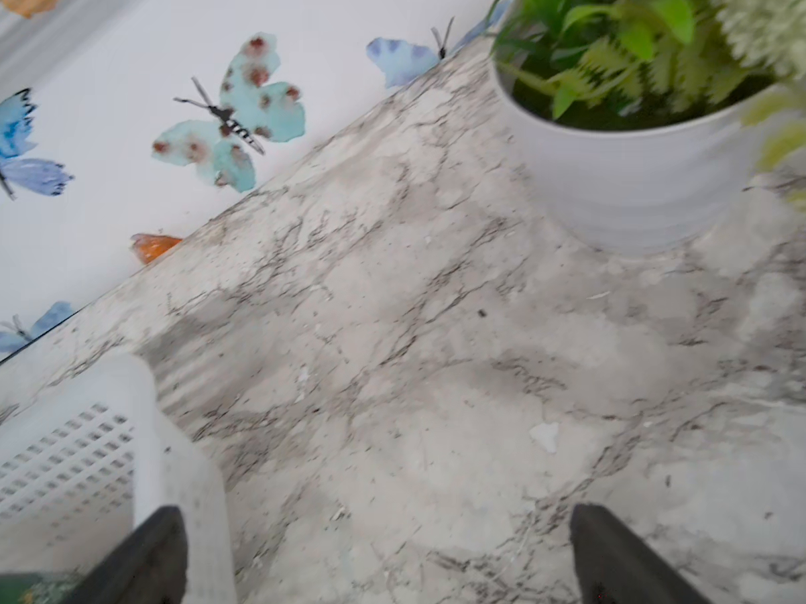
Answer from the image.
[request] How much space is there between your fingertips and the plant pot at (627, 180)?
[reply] about 16.9 centimetres
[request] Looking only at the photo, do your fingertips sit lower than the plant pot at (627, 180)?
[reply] yes
